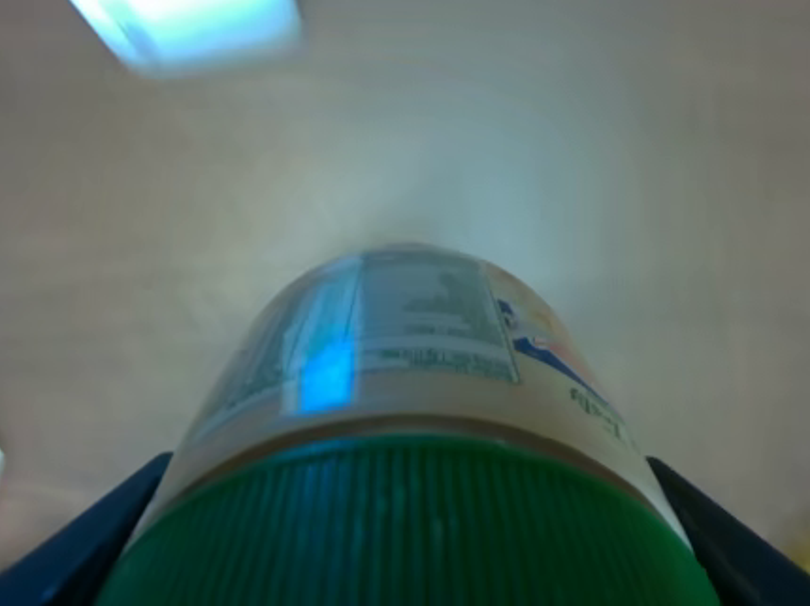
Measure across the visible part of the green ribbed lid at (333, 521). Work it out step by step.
Physical size ~ 5.2 cm
Endpoints: (159, 521), (658, 521)
Apparent size = 658 - 159 = 499 px
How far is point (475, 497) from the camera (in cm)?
5.7
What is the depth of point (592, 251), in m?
0.310
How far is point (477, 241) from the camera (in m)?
0.309
